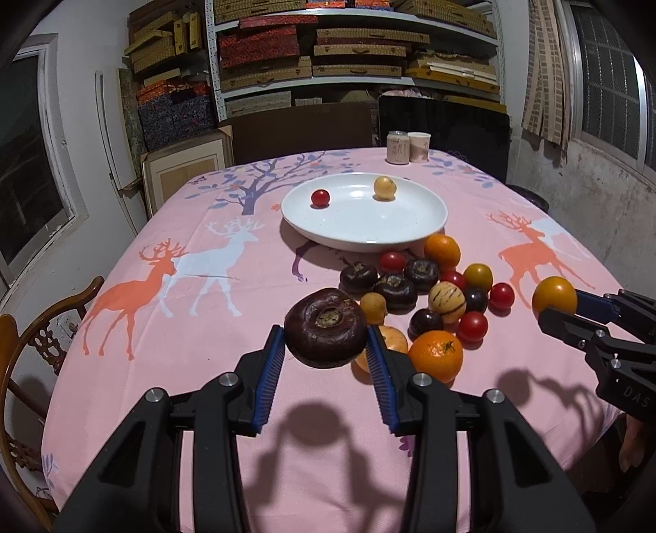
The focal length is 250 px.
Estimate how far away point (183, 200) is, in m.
0.533
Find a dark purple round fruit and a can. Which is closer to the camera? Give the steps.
Dark purple round fruit: pixel (326, 328), depth ≈ 11.6 cm
Can: pixel (397, 146), depth ≈ 60.7 cm
Comparison: 11.6 < 60.7
Closer: dark purple round fruit
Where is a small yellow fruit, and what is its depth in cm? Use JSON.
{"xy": [384, 187], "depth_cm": 41.7}
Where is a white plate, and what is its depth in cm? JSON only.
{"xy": [410, 238], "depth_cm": 28.3}
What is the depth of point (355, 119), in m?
1.293
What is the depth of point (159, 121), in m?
1.193
